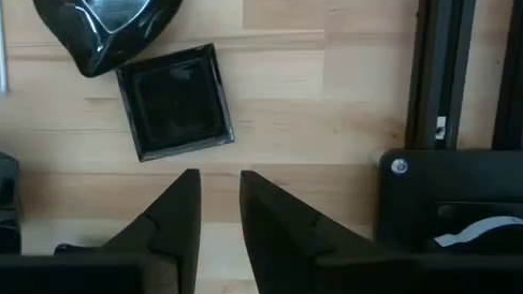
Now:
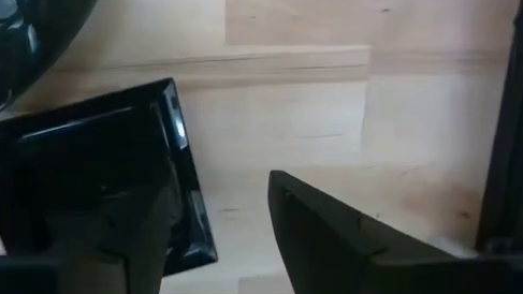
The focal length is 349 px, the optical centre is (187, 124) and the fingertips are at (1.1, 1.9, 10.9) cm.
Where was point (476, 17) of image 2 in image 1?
[391, 13]
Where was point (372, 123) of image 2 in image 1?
[328, 74]
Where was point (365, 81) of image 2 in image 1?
[323, 49]
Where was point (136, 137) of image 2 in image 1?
[195, 75]
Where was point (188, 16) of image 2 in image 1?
[223, 14]
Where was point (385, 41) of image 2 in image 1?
[334, 27]
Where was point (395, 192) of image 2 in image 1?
[346, 118]
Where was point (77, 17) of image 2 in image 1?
[169, 16]
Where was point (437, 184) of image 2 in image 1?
[374, 114]
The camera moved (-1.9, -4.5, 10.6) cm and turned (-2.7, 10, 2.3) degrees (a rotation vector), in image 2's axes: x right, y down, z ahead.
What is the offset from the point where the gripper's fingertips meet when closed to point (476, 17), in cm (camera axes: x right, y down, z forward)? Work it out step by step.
Match in image 1: (391, 13)
Lens distortion: small
With the camera's turn undone = (391, 13) rotated by (2.7, -10, -2.3) degrees = (314, -2)
Shift in x = 314 - 476 = -162 px
Pixels from centre = 314 - 187 = 127 px
Depth = (focal length · move right - pixels from centre · move ahead) / shift = (349 · (-1.9) - 127 · 10.6) / (-162) = (-663.1 - 1346.2) / (-162) = -2009.3 / (-162) = 12.4 cm
Right of the camera = (x - centre x) · depth / focal length = (476 - 187) · 12.4 / 349 = 10.3 cm
Down from the camera = (y - centre y) · depth / focal length = (17 - 124) · 12.4 / 349 = -3.8 cm
Offset = (right, down, depth) - fingertips = (10.3, -3.8, 12.4) - (1.1, 1.9, 10.9) = (9.2, -5.7, 1.5) cm
Would closing now pinch that exact spot? no
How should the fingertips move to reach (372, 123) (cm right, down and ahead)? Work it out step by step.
Match in image 1: (328, 74)
Lens distortion: small
With the camera's turn undone = (328, 74) rotated by (2.7, -10, -2.3) degrees = (260, 56)
Shift in x = 260 - 372 = -112 px
Pixels from centre = 260 - 187 = 73 px
Depth = (focal length · move right - pixels from centre · move ahead) / shift = (349 · (-1.9) - 73 · 10.6) / (-112) = (-663.1 - 773.8) / (-112) = -1436.9 / (-112) = 12.8 cm
Right of the camera = (x - centre x) · depth / focal length = (372 - 187) · 12.8 / 349 = 6.8 cm
Down from the camera = (y - centre y) · depth / focal length = (123 - 124) · 12.8 / 349 = 0.0 cm
Offset = (right, down, depth) - fingertips = (6.8, 0.0, 12.8) - (1.1, 1.9, 10.9) = (5.7, -1.9, 1.9) cm
Would closing now pinch that exact spot? no
